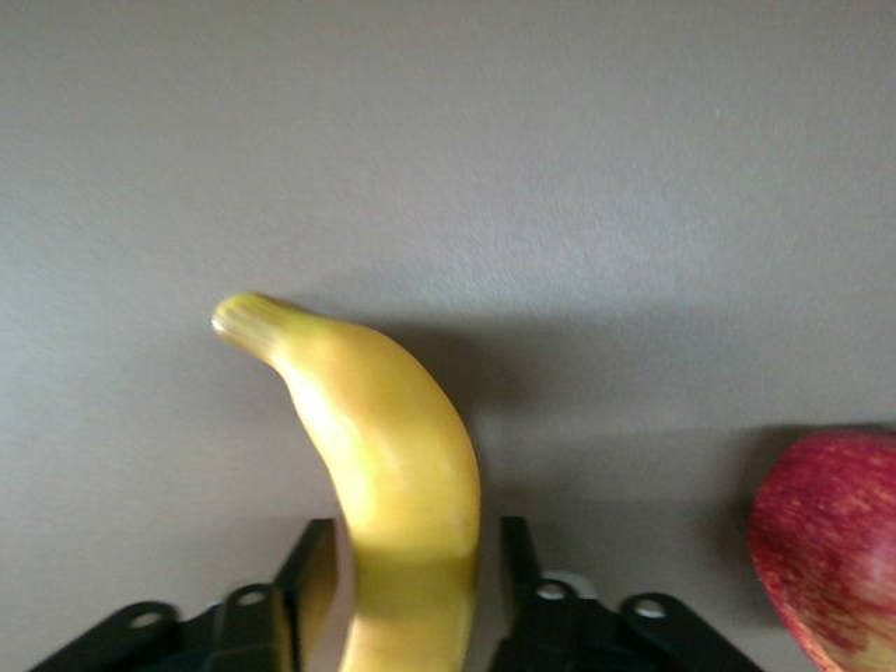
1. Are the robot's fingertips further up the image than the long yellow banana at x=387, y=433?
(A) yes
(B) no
(B)
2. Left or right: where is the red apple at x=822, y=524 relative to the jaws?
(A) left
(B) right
(B)
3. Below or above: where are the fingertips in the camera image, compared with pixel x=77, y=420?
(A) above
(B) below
(B)
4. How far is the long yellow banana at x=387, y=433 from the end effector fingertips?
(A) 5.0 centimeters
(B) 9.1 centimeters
(A)
